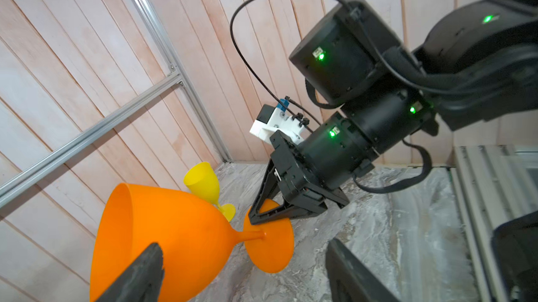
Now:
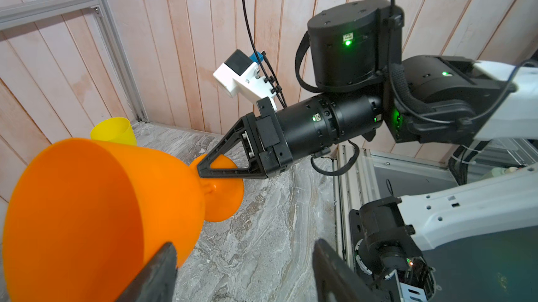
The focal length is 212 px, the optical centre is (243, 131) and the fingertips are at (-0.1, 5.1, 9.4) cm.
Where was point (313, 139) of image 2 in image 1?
[343, 156]
